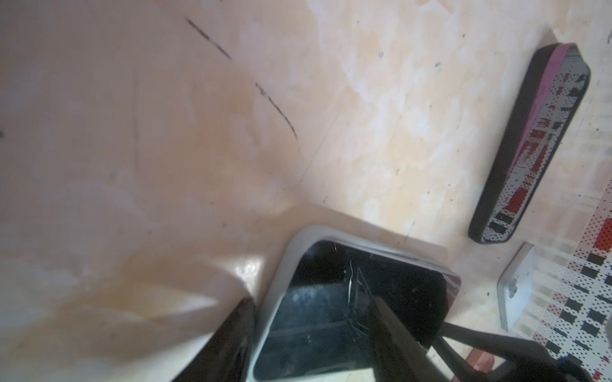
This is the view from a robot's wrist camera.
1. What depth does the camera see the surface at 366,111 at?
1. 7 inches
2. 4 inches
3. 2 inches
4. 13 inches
2
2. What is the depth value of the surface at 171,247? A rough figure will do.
3 inches
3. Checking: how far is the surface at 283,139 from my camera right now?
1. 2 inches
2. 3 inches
2
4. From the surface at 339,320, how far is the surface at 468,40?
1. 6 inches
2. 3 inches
1
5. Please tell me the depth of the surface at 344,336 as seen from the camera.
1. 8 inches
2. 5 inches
2
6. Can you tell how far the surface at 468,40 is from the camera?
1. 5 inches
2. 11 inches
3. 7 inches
1
